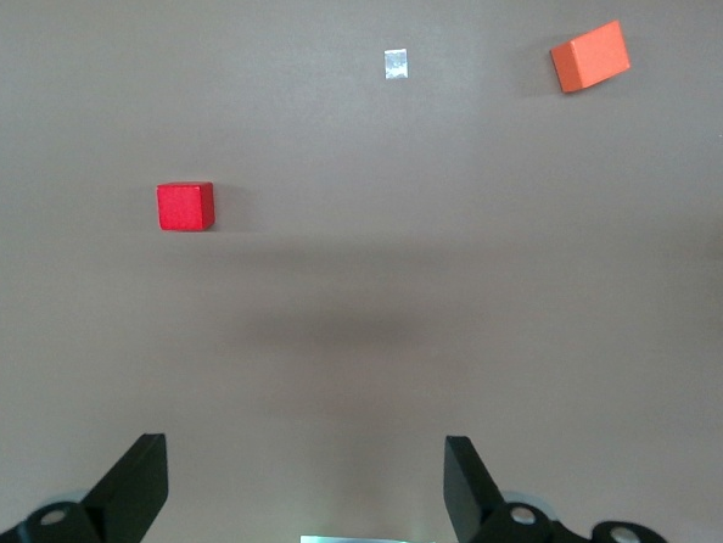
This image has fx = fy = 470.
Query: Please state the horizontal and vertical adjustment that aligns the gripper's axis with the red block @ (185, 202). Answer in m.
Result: 0.155 left, 0.102 up
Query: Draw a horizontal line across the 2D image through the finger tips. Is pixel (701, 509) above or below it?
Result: below
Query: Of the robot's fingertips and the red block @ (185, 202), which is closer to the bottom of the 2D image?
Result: the robot's fingertips
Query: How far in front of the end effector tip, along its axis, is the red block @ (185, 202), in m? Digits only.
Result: 0.358
